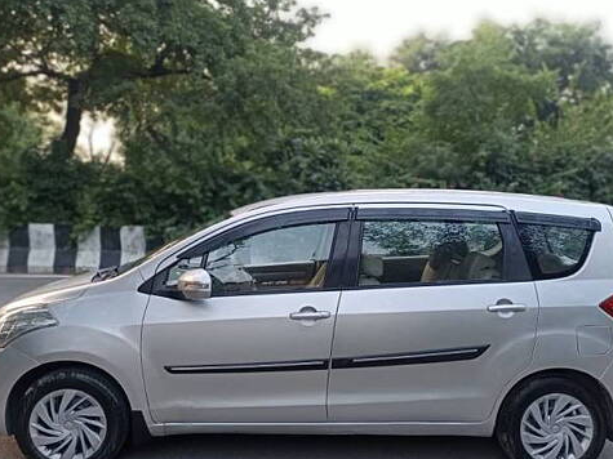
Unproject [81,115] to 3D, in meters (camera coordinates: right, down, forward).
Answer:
(-3.36, -1.71, 10.72)

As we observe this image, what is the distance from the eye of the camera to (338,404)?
4.04 meters

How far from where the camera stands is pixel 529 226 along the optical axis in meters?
4.27

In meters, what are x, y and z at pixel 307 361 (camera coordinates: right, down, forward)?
(0.01, 0.75, 4.00)

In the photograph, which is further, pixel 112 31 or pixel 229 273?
pixel 112 31

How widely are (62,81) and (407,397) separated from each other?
26.8 ft

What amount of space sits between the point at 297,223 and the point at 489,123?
8157 mm

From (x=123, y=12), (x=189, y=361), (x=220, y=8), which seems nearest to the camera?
(x=189, y=361)

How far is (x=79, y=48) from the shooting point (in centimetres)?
863

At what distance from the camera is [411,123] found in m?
12.3

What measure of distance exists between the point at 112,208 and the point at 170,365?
6.99m

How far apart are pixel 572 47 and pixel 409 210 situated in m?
22.6

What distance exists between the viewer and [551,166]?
452 inches

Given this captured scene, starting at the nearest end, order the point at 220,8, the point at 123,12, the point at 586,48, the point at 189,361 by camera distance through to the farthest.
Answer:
the point at 189,361, the point at 123,12, the point at 220,8, the point at 586,48

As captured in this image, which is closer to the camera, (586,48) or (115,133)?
(115,133)

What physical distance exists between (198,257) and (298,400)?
101cm

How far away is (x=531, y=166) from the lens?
11453mm

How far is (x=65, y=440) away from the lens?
4060 mm

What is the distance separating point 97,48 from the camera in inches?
354

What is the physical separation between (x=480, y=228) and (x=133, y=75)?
7016 mm

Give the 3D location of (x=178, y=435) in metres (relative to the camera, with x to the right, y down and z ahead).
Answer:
(-0.79, 1.28, 4.38)

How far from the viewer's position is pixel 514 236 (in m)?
4.22
